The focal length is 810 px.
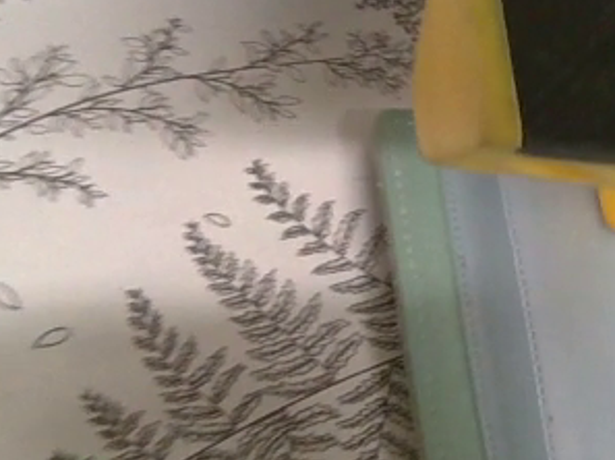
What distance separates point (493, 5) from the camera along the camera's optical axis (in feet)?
0.28

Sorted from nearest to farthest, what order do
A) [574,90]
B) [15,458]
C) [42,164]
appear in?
[574,90]
[15,458]
[42,164]

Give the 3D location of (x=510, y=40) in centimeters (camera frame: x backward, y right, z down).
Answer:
(-8.3, 2.1, -2.0)

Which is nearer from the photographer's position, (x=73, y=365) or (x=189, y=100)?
(x=73, y=365)

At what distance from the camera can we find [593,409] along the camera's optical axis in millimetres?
169

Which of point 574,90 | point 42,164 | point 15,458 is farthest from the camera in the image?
point 42,164

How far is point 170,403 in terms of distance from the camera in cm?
16.2

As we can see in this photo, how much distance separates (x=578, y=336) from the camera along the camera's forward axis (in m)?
0.17

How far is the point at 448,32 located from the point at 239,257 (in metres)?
0.09

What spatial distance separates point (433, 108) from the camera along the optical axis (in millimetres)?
102

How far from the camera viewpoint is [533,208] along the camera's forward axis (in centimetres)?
18.4

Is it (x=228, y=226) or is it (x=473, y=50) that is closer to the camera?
(x=473, y=50)

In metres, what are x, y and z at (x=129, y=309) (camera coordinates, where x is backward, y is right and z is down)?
(-0.168, -0.035, 0.016)

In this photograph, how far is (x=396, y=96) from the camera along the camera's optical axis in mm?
192

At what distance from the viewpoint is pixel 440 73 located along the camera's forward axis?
0.10 meters

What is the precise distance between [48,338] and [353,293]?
60 millimetres

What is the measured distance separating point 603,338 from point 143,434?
99mm

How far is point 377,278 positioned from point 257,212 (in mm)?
30

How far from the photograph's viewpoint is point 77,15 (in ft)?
0.62

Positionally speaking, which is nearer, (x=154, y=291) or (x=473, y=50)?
(x=473, y=50)

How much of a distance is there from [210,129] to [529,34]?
0.11 m

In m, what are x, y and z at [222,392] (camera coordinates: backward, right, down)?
(-0.164, -0.016, 0.032)
